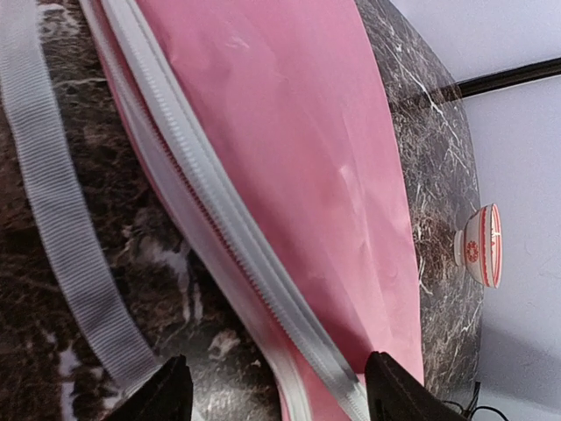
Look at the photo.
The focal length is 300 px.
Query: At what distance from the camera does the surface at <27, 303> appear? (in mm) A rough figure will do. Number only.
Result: 74
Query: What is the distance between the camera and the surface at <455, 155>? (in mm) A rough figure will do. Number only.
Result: 413
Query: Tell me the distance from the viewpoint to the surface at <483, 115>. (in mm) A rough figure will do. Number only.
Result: 583
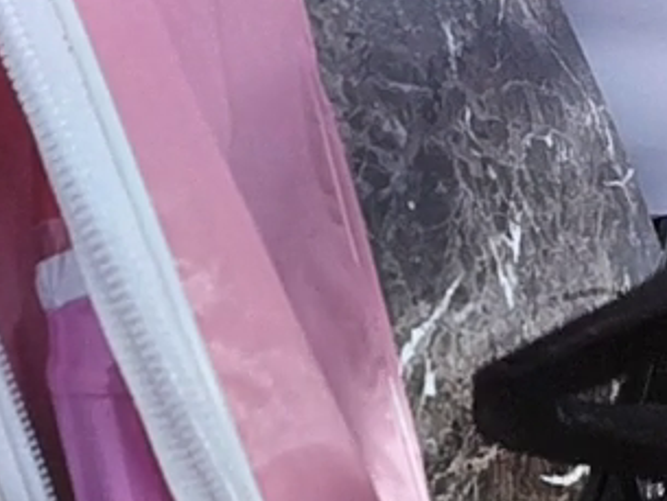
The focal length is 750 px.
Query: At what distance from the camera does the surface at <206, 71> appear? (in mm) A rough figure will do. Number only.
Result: 179
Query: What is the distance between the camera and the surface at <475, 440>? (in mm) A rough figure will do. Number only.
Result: 245
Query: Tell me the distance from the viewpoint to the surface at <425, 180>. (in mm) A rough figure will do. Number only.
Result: 265
